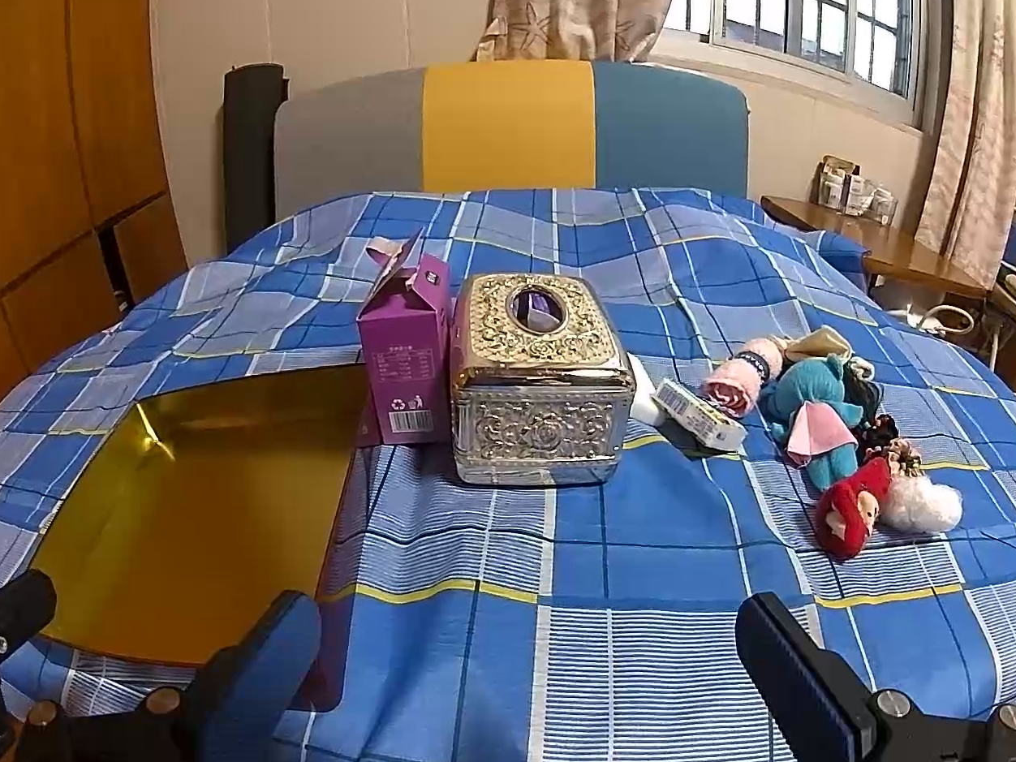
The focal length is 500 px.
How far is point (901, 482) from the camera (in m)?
0.318
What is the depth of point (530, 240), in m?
0.797
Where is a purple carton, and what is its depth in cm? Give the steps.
Pixel: (402, 320)
Edge pixels: (360, 340), (448, 340)
Size in the image = 448 − 360 = 88 px
Physical size ≈ 6.5 cm
Distance from the camera = focal length × physical size ÷ size in the image = 500 × 6.5 ÷ 88 = 36.9 cm
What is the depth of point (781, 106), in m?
1.090
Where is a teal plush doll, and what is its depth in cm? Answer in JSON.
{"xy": [807, 412], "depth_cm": 39.9}
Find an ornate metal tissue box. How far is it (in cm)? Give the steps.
Pixel: (541, 383)
Edge pixels: (450, 379), (634, 379)
Size in the image = 634 − 450 = 184 px
Physical size ≈ 11.8 cm
Distance from the camera = focal length × physical size ÷ size in the image = 500 × 11.8 ÷ 184 = 32.1 cm
